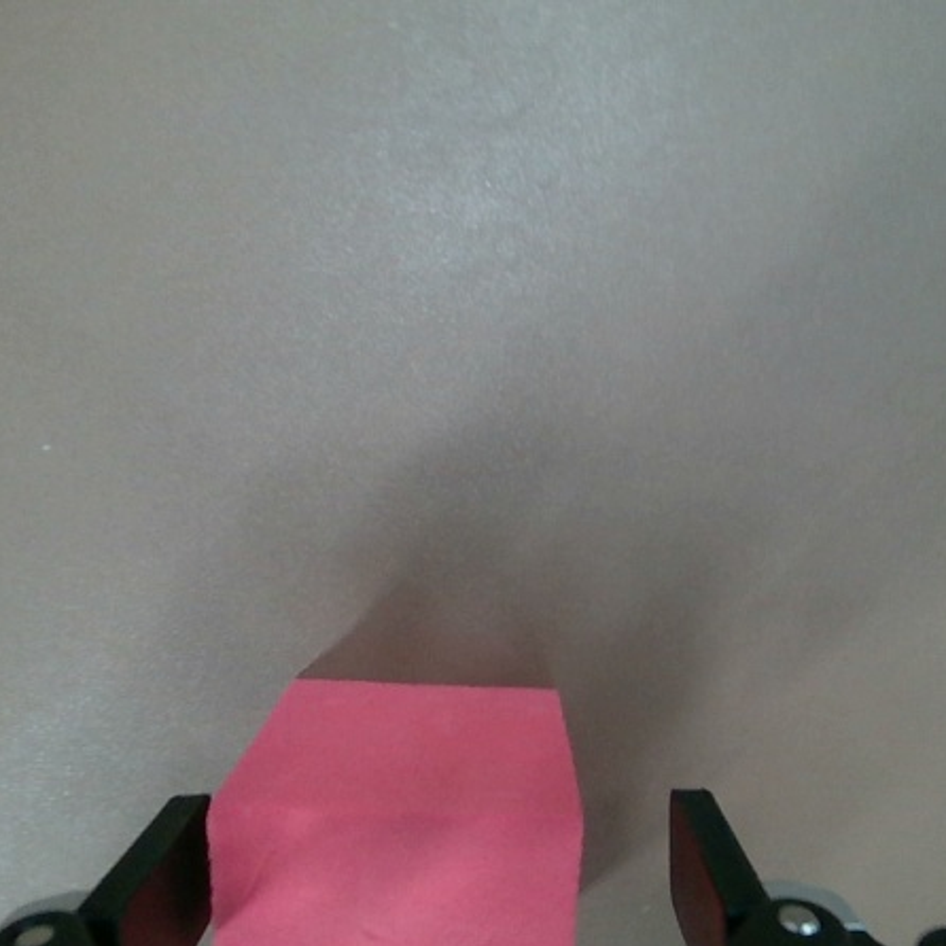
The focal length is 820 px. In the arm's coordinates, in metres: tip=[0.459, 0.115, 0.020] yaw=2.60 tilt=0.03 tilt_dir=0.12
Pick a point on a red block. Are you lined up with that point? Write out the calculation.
Red block: at (397, 870)
Spot straight below the gripper: (443, 811)
Offset right in the image: about -0.004 m
Offset up in the image: about 0.009 m, ignoring height (the point only appears below the landing spot because of the viewpoint)
Image right, in the arm's axes = (cos(yaw), sin(yaw)) = (cos(2.60), sin(2.60)) = (-0.857, 0.516)
Image up, in the arm's axes = (-sin(yaw), cos(yaw)) = (-0.516, -0.857)
Move = offset right * image right + offset up * image up = -0.004 * (-0.857, 0.516) + 0.009 * (-0.516, -0.857) = (-0.001, -0.010) m
New position = tip + move = (0.459, 0.115) + (-0.001, -0.010) = (0.458, 0.105) m
Length of the move = sqrt((-0.001)^2 + (-0.010)^2) = 0.010 m
Lined up (within 0.02 m)? 0.010 < 0.02, so yes
